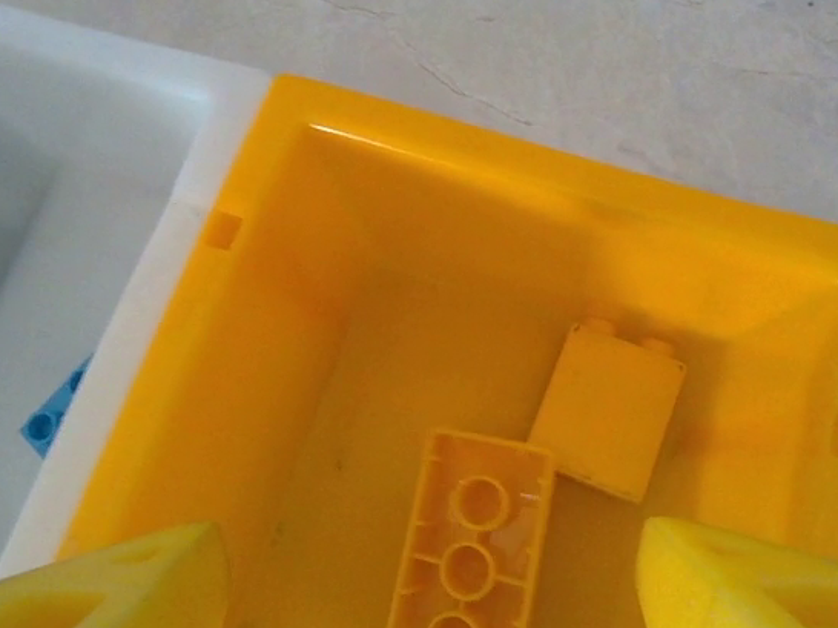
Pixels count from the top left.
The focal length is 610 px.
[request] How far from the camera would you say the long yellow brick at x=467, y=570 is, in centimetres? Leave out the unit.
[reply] 14.1
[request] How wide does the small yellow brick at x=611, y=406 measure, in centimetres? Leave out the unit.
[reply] 3.1
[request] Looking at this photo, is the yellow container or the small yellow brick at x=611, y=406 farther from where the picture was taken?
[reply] small yellow brick
